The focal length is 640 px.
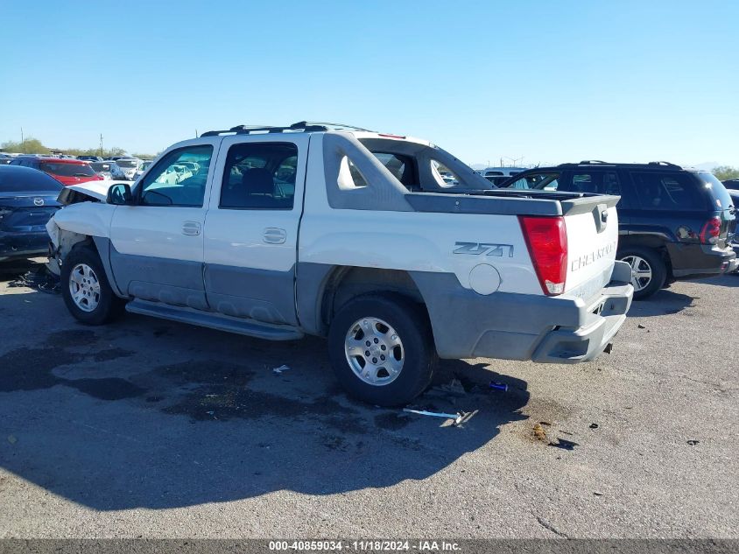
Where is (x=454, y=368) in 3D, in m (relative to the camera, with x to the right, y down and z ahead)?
(0.78, 0.84, 5.82)

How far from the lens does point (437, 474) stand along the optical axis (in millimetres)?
3903

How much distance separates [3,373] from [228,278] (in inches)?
81.4

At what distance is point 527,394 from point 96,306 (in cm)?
461

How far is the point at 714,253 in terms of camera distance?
860 cm

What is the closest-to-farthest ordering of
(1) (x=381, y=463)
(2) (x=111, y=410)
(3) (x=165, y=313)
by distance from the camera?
(1) (x=381, y=463) < (2) (x=111, y=410) < (3) (x=165, y=313)

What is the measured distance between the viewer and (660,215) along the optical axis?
8.90 metres

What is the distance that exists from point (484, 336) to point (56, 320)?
203 inches

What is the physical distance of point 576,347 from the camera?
4.30 metres

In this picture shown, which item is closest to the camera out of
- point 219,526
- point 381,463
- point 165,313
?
point 219,526

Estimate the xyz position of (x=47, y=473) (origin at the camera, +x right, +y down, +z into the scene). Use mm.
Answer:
(-1920, 1175, 3811)

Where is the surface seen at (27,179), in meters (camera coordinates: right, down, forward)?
(-5.38, -1.53, 10.04)

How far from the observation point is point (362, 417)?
472 cm

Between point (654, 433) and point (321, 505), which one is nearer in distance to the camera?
point (321, 505)

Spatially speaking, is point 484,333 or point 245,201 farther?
point 245,201

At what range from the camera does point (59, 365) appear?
572 centimetres

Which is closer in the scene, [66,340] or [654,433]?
[654,433]

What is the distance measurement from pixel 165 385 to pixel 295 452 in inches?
65.8

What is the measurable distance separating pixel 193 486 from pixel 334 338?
1.67 meters

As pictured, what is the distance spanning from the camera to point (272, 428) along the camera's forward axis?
4.52m

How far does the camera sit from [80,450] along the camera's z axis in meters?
4.12

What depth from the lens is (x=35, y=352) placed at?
6.08 meters

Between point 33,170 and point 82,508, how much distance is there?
339 inches
